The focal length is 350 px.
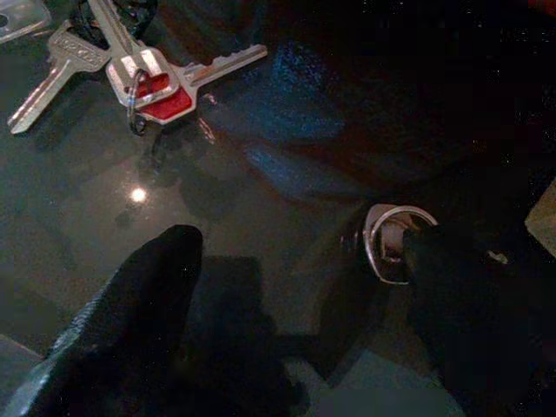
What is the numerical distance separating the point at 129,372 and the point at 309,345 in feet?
0.20

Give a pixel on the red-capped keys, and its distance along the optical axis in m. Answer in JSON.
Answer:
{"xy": [159, 93], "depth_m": 0.110}

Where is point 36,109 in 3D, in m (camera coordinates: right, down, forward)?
(-0.075, -0.029, 0.107)

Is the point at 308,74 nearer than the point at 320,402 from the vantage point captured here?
No

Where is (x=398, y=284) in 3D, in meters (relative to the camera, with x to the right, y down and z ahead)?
(0.042, 0.028, 0.123)

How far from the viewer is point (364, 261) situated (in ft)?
0.40

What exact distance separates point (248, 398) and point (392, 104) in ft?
0.39

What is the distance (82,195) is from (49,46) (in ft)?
0.16

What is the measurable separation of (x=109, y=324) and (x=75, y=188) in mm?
74

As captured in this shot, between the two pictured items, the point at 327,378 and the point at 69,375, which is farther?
the point at 327,378

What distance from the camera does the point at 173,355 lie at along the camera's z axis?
7.8cm

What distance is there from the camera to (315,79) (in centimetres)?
14.0

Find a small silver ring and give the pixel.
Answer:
[387,241]

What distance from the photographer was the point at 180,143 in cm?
12.9

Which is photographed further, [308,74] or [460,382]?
[308,74]

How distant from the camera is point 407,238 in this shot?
0.09 meters

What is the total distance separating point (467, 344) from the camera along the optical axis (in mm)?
74

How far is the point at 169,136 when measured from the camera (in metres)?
0.13

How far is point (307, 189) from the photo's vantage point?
0.13m
